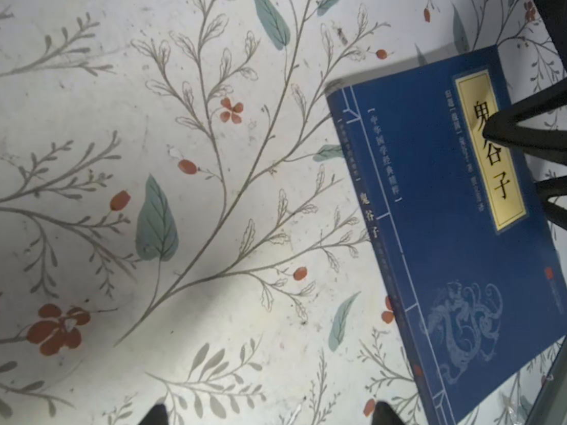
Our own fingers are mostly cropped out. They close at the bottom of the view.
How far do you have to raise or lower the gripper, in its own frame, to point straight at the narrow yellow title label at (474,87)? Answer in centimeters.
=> 6.3 cm up
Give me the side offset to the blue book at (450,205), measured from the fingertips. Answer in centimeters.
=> 10.6 cm to the right
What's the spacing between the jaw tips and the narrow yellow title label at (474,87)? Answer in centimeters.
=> About 21.7 cm
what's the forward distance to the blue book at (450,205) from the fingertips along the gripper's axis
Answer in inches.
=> About 4.7 in
